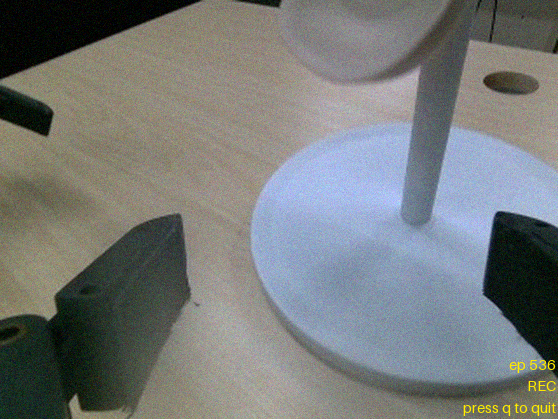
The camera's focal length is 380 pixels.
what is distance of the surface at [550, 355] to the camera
It's about 7.5 centimetres away.
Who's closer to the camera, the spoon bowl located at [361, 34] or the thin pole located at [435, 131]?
The spoon bowl is closest.
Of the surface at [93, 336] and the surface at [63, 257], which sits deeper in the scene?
The surface at [63, 257], by depth.
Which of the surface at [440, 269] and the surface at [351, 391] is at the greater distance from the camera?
That's the surface at [440, 269].
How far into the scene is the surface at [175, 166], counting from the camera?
About 32.2 centimetres.
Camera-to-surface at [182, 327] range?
About 21.1 centimetres.
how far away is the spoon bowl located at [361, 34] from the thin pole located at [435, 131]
Roughly 6.4 centimetres in a straight line.
